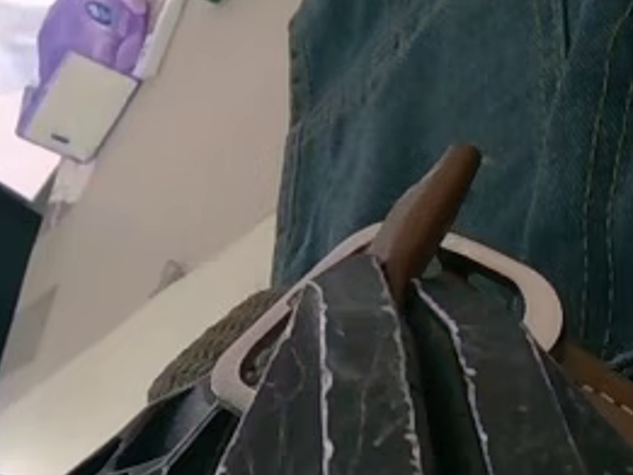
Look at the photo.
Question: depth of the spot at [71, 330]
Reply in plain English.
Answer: The camera is 61.6 cm from the spot at [71, 330].

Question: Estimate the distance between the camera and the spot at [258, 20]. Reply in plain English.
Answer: About 51.2 cm from the camera.

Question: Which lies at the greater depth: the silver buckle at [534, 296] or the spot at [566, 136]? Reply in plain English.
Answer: The spot at [566, 136], by depth.

